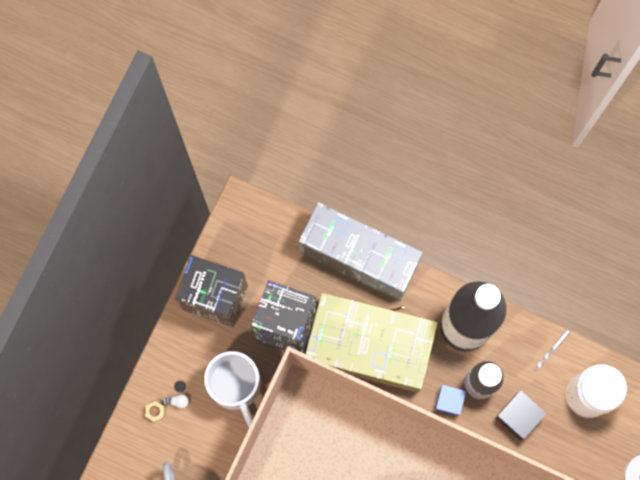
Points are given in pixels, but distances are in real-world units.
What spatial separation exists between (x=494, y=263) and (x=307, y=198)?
41.5cm

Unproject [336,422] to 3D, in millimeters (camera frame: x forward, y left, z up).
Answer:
(2134, -24, -268)

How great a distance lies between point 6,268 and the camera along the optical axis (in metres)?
3.04

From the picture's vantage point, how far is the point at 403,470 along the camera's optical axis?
2.12 meters

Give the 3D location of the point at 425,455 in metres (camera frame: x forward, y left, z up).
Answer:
(2.125, -0.154, -0.315)

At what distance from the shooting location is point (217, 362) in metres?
2.10

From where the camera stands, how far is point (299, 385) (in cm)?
214.4

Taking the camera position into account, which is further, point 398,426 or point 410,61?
point 410,61

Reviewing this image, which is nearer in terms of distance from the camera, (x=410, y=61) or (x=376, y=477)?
(x=376, y=477)

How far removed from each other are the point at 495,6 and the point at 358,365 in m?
1.30

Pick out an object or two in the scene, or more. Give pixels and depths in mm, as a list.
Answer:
- bottle (483, 380): 2009 mm
- block (520, 415): 2090 mm

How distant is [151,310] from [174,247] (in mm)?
133

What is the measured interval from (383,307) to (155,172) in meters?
0.39

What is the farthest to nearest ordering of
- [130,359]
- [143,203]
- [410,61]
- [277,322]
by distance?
[410,61] → [130,359] → [143,203] → [277,322]

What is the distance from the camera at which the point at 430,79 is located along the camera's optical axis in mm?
3114

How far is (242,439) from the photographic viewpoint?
213.2cm

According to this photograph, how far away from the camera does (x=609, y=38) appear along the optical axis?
278.9 cm

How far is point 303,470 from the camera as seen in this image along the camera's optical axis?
212.1cm
